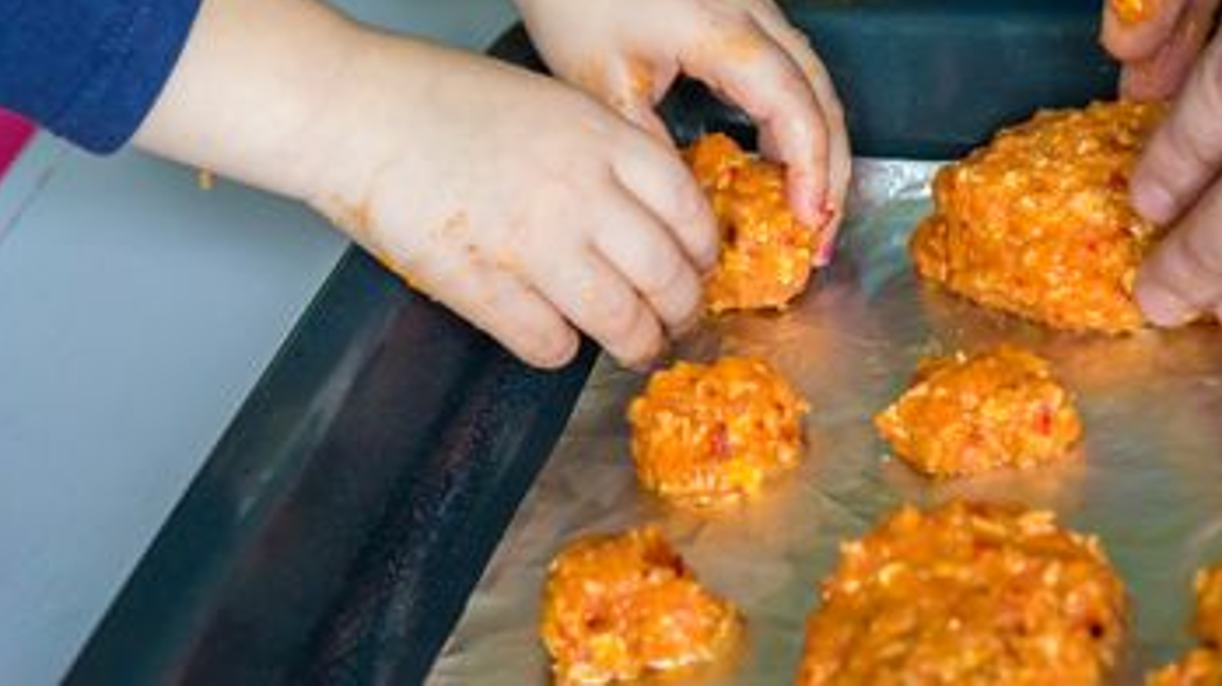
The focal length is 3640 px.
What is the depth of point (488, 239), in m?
0.715
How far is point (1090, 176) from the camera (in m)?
0.732
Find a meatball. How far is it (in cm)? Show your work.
Position in the image: (1045, 218)
Edges: (954, 292), (1160, 113)
Size in pixels = sqrt((1160 - 954)^2 + (292 - 113)^2) = 273 px
Physical size: about 5.5 cm
Depth = focal length * physical size / size in pixels = 3640 * 5.5 / 273 = 73.3 cm
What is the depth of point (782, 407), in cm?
72.0
